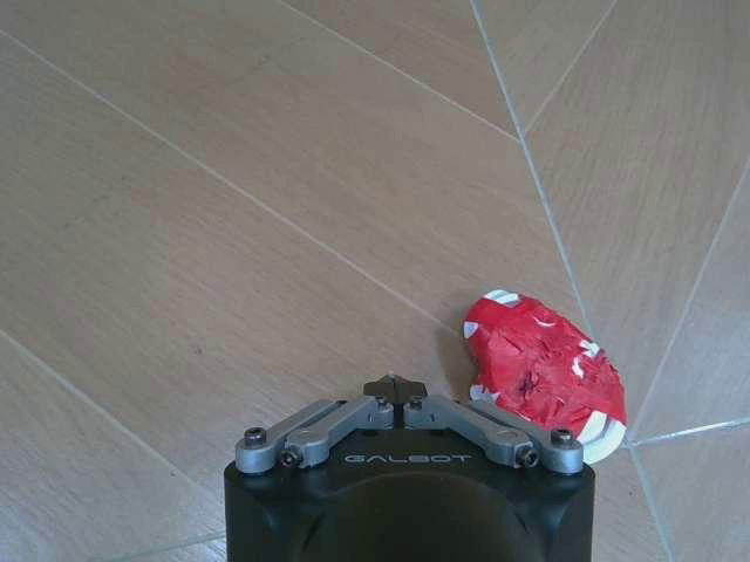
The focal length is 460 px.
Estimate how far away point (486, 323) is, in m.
0.23
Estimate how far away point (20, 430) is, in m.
0.23
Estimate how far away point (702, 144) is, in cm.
32.5
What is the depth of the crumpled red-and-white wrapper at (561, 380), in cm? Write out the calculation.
True span: about 9.1 cm
Edge pixels: (462, 326), (626, 416)
Apparent span = sqrt((626 - 462)^2 + (416 - 326)^2) = 187 px
Depth = focal length * true span / apparent span = 460 * 9.1 / 187 = 22.4 cm
